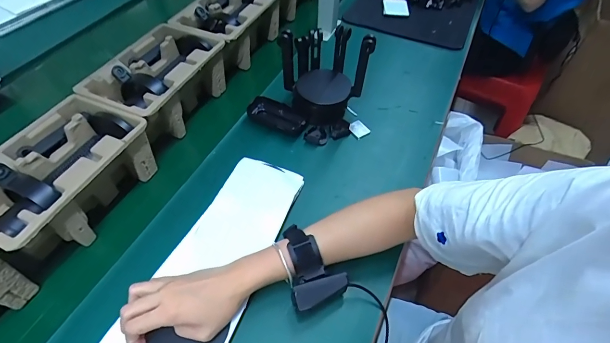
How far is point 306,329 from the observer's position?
41.3cm

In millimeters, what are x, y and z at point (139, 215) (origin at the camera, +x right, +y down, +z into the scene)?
(-268, 71, 555)

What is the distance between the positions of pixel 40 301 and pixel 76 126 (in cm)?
24.7

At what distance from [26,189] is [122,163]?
0.415 ft

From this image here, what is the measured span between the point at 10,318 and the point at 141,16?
90.9 cm

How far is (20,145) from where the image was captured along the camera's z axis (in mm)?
474

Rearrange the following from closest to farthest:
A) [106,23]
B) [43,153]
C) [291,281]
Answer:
[291,281]
[43,153]
[106,23]

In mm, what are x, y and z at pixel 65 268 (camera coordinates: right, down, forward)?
(-333, 135, 477)

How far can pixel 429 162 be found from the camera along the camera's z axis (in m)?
0.59

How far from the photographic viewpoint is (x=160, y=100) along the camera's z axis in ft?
1.73

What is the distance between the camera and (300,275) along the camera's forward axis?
0.41m

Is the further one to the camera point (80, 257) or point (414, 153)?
point (414, 153)

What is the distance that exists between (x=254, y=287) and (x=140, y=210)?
27.2 centimetres

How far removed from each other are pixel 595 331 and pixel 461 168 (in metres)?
0.67

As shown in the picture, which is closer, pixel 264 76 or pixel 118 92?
pixel 118 92

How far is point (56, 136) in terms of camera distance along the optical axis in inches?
19.29

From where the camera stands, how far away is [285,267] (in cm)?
40.7

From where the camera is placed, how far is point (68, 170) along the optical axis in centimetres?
43.8

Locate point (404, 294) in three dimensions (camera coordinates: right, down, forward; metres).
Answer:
(0.366, 0.452, 1.256)

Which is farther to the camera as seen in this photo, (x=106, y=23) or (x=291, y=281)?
(x=106, y=23)

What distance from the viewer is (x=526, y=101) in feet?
3.83

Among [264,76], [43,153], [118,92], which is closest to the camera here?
[43,153]

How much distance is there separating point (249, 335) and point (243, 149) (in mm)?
302
